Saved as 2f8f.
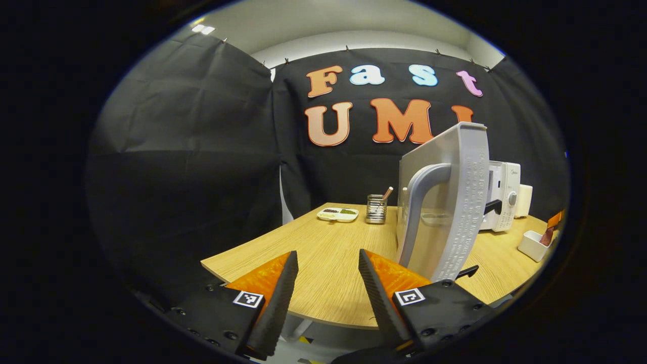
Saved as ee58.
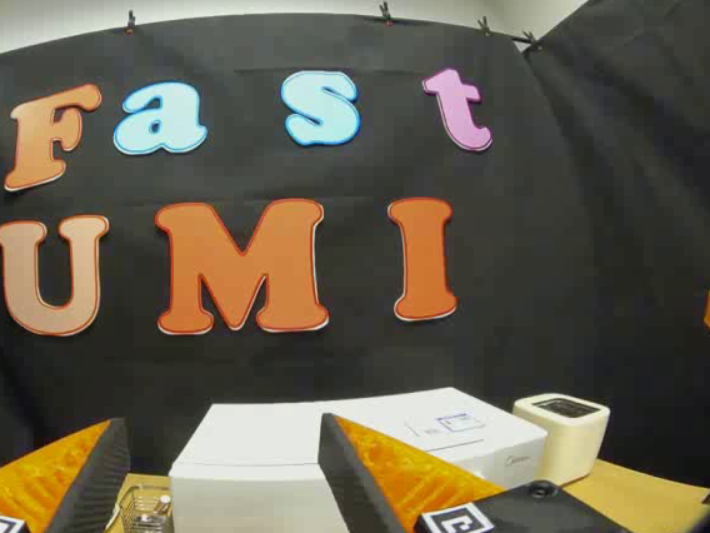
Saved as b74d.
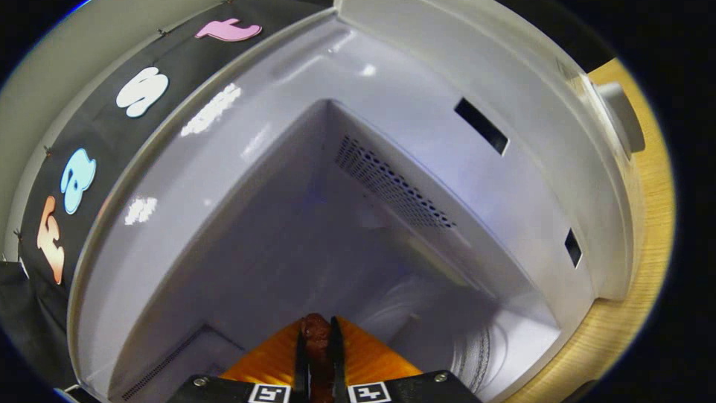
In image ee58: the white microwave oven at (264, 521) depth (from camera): 13 in
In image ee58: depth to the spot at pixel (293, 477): 13 in
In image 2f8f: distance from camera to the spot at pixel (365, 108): 34 in
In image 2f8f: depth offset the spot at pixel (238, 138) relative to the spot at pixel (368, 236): 12 in
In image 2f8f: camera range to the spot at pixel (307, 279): 10 in
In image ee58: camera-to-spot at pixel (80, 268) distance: 29 in
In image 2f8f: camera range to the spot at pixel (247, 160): 32 in
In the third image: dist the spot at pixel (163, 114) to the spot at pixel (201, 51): 11 in
